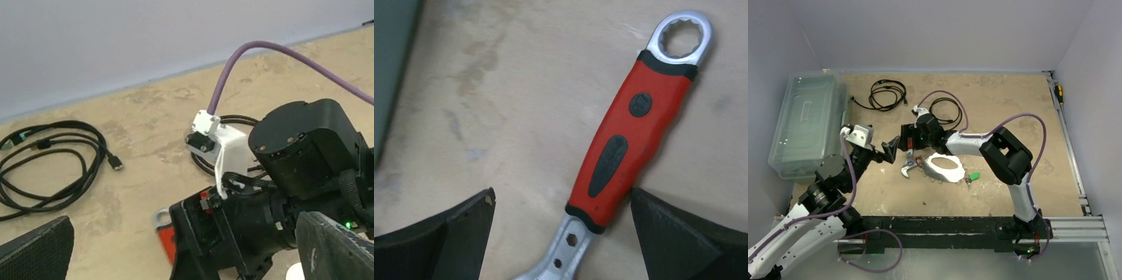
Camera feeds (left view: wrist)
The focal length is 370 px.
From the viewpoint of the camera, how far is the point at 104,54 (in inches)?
27.60

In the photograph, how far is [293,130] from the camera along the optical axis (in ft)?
0.861

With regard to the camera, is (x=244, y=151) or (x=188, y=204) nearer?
(x=188, y=204)

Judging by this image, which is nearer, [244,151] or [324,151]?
[324,151]

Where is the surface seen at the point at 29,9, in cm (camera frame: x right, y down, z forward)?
(-24.6, -20.3, 60.6)

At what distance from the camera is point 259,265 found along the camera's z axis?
1.103 ft

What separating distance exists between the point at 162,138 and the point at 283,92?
0.251 metres

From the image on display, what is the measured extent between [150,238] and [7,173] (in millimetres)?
256

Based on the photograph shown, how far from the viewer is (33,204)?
1.739 ft

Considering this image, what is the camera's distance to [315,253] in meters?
0.123

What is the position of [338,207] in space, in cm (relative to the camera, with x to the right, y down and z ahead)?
(11.6, 5.2, 27.5)

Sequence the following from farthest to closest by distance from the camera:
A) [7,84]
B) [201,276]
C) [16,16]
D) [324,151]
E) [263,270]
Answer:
[7,84]
[16,16]
[263,270]
[201,276]
[324,151]

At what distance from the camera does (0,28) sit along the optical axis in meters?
0.606

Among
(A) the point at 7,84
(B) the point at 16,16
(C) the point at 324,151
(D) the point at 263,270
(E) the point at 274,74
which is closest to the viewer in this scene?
(C) the point at 324,151

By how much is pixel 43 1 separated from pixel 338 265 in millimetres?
623

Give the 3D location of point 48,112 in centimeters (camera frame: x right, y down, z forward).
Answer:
(-24.7, -4.7, 68.6)

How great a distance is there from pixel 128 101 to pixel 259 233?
0.442 metres

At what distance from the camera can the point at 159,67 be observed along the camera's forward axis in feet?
2.509

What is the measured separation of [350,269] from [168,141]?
527 mm

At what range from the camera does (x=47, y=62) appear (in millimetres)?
669

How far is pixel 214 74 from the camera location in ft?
2.471

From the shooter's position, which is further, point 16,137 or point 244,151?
point 16,137

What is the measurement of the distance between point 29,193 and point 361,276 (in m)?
0.525
